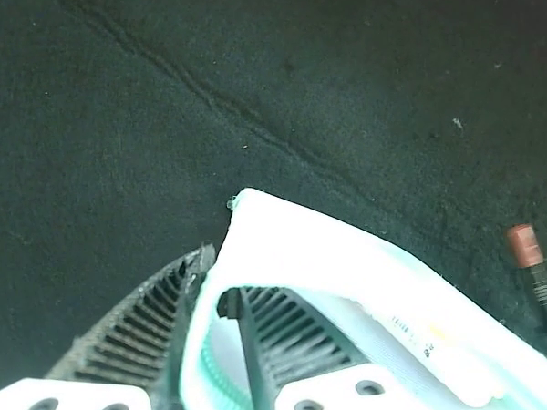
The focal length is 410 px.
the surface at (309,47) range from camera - 27.2 centimetres
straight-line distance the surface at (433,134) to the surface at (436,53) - 5.2 centimetres
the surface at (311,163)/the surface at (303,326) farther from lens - the surface at (311,163)
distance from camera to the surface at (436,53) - 26.6 centimetres
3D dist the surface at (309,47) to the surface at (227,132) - 7.7 centimetres
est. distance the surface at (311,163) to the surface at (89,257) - 15.3 centimetres
